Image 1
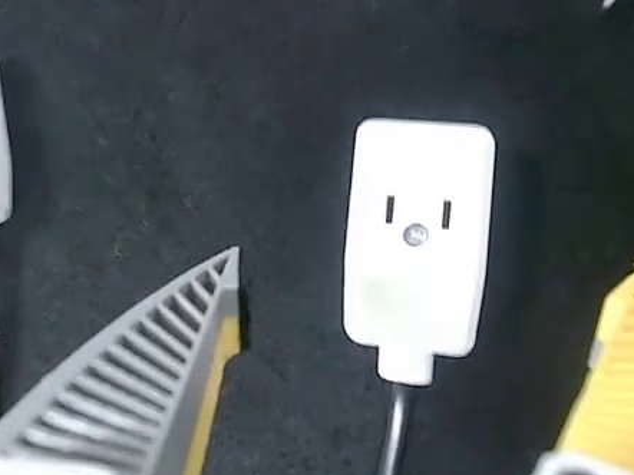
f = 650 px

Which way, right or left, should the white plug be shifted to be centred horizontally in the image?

left

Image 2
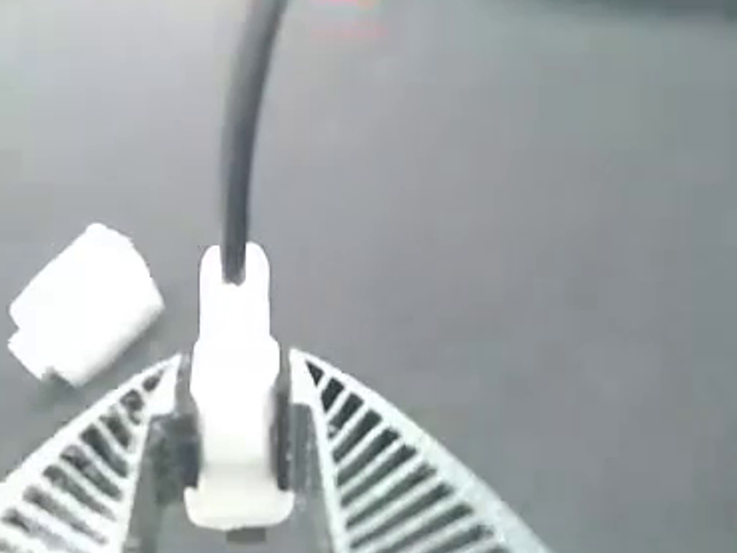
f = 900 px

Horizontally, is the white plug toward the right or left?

left

